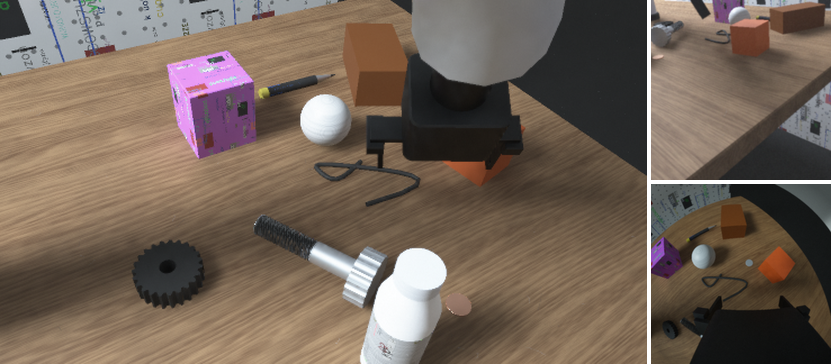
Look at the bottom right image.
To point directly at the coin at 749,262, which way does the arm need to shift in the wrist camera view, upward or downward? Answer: That's a move up.
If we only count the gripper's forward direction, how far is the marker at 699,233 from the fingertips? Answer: Roughly 11.3 cm ahead of the tips.
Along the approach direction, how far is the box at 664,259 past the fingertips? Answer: It's 0.9 cm.
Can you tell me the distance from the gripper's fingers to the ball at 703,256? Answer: 12.3 cm away.
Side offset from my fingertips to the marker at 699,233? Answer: It's 14.8 cm left.
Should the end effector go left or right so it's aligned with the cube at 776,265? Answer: Right, I think.
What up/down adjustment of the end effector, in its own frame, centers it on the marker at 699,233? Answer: Looks like 15.2 cm up.
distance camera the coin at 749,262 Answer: Close to 20.8 cm.
